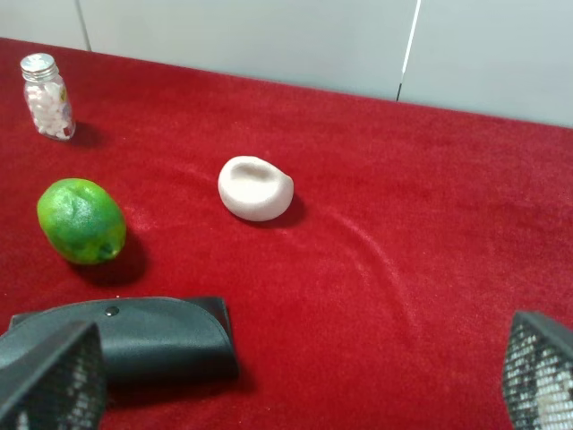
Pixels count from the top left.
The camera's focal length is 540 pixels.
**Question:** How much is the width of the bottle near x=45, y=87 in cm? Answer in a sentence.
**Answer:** It's about 4.0cm across.

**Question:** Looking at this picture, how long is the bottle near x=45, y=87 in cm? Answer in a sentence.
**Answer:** That's around 8.9cm.

